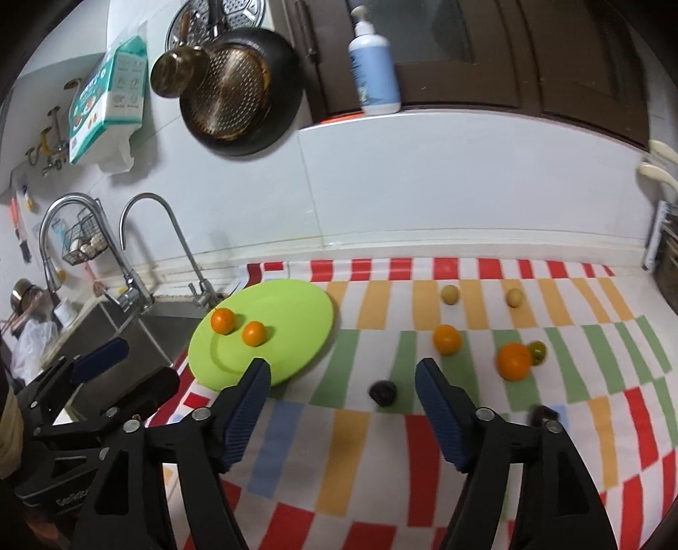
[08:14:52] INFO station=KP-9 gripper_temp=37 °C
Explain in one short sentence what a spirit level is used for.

A spirit level is used to check whether a surface is perfectly horizontal or vertical.

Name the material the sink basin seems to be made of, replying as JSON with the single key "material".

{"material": "metal"}

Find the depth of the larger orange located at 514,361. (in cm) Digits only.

21.1

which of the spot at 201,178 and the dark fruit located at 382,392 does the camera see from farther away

spot at 201,178

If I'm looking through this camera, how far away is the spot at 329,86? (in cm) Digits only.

33.4

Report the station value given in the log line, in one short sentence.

The station value is KP-9.

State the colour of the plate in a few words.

Bright lime green.

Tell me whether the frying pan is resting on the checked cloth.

No, it's hanging up.

